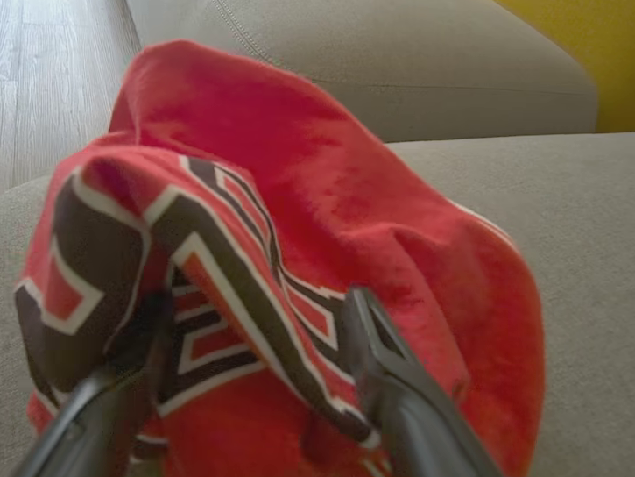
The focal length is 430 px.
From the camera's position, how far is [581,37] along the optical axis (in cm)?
71.8

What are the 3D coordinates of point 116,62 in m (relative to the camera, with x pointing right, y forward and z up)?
(-0.499, 1.017, 0.437)

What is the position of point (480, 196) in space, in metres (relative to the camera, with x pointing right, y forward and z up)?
(0.109, 0.315, 0.028)

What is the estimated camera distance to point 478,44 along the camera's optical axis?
576 mm

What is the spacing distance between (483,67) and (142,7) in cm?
66.6

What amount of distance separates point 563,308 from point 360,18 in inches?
16.23

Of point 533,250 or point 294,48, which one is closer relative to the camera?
point 533,250

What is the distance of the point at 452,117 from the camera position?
1.733ft

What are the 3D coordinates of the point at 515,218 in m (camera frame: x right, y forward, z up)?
(0.127, 0.304, 0.013)

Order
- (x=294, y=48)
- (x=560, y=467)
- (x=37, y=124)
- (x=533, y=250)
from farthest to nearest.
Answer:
1. (x=37, y=124)
2. (x=294, y=48)
3. (x=533, y=250)
4. (x=560, y=467)

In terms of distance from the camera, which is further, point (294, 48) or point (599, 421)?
point (294, 48)

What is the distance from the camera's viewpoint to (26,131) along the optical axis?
769 millimetres

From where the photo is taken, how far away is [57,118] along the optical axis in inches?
32.19

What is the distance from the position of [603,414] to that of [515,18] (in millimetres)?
674

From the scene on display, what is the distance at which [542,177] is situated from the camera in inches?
14.06

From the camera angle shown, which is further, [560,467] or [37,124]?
[37,124]

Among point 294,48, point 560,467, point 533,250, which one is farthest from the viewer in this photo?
point 294,48

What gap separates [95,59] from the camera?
100.6 cm

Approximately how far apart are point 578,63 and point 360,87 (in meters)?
0.399

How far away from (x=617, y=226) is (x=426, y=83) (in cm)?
25.3

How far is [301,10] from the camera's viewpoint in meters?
0.509

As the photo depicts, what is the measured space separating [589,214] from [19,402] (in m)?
0.360

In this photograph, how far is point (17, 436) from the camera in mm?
150
